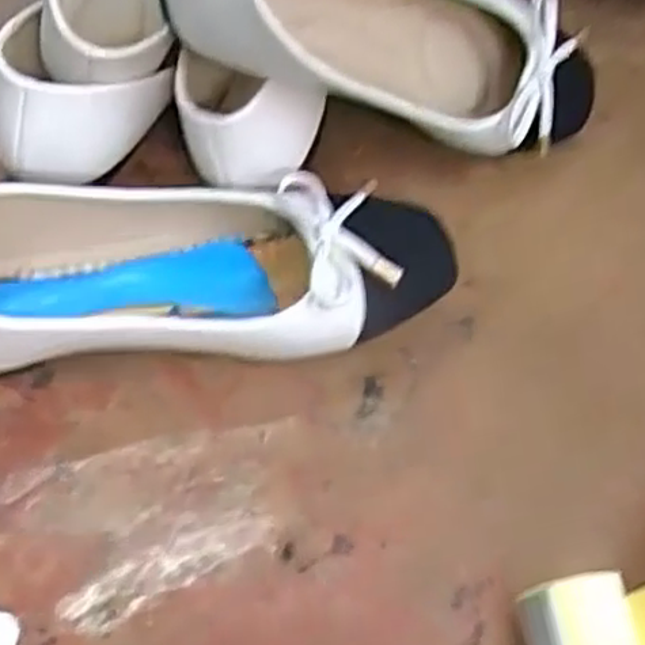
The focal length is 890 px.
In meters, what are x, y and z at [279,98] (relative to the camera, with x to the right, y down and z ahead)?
(-0.020, -0.103, 0.405)

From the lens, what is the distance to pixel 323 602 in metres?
0.350

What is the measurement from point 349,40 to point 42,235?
17.4 cm

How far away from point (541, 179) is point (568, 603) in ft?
0.790

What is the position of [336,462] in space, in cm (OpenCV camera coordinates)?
(0.6, 6.0, 38.4)

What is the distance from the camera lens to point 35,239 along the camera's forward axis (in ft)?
1.335

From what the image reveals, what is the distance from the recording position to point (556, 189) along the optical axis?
48.4 centimetres

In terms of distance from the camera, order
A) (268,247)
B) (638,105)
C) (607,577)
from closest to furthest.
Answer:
(607,577), (268,247), (638,105)

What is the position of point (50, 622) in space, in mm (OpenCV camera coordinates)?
(-101, 111, 333)

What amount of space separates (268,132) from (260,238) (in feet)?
0.172

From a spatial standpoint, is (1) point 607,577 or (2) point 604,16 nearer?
(1) point 607,577

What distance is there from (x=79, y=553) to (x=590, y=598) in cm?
19.3

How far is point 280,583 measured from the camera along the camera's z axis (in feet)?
1.153

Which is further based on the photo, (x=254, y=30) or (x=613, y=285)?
(x=613, y=285)

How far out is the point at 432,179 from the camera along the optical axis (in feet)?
1.562

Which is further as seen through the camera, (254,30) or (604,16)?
(604,16)

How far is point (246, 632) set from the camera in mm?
340

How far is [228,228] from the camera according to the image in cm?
42.9

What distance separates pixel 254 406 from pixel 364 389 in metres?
0.050

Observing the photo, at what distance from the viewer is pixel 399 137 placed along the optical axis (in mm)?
460

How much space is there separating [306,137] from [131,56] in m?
0.091

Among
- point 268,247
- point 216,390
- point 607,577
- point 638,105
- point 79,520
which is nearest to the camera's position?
point 607,577

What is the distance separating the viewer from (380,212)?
410 mm
